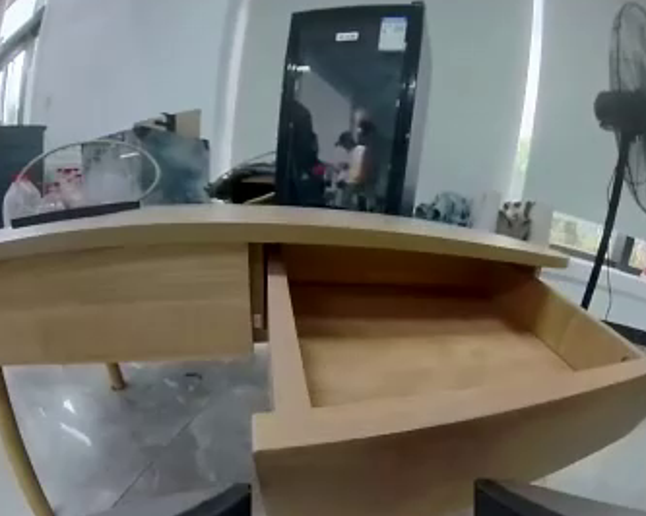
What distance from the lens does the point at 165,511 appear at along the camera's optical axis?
0.169ft

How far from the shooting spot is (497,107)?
5.011 ft

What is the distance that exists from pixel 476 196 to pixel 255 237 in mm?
1617

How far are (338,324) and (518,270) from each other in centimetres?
27.4

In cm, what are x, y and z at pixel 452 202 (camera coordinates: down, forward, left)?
(-32.4, 152.5, -68.7)

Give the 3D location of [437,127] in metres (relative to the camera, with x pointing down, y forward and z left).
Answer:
(-0.794, 1.652, -0.637)

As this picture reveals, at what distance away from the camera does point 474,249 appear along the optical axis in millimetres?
271

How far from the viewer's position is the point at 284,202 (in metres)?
0.92

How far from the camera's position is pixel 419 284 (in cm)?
41.0

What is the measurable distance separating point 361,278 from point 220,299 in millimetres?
197

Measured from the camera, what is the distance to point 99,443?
49.5 cm

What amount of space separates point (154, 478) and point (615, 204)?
165.8 centimetres

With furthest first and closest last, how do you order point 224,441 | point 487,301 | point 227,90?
point 227,90
point 224,441
point 487,301

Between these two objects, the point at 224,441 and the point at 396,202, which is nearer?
the point at 224,441

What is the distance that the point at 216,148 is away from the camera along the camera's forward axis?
184.0cm

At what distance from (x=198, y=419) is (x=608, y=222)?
153.0 cm

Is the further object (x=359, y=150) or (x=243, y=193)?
(x=243, y=193)

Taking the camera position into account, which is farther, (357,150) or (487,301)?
(357,150)

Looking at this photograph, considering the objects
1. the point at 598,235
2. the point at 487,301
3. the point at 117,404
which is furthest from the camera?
the point at 598,235

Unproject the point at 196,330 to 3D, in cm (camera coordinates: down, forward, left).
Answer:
(6.4, 26.4, 12.0)

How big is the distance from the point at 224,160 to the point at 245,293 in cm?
186.1

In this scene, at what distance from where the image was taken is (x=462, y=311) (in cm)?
35.0

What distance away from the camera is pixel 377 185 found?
0.82 metres
